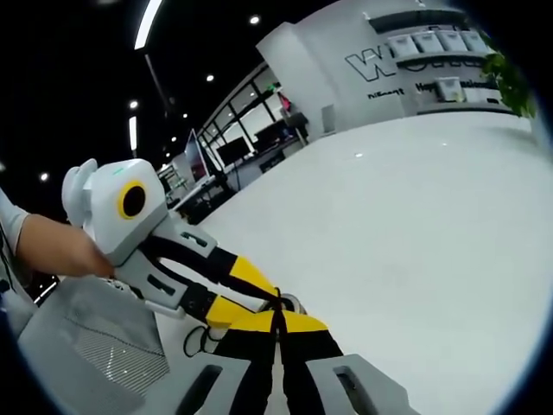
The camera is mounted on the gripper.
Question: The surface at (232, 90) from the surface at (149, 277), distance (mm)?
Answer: Around 4166 mm, point to point.

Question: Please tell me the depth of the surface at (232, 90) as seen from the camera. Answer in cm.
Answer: That's 308.0 cm.

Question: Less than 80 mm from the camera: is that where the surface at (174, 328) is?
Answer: No

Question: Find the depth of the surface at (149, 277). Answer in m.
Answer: Estimated at 0.112 m.

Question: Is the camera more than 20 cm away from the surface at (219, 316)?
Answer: No

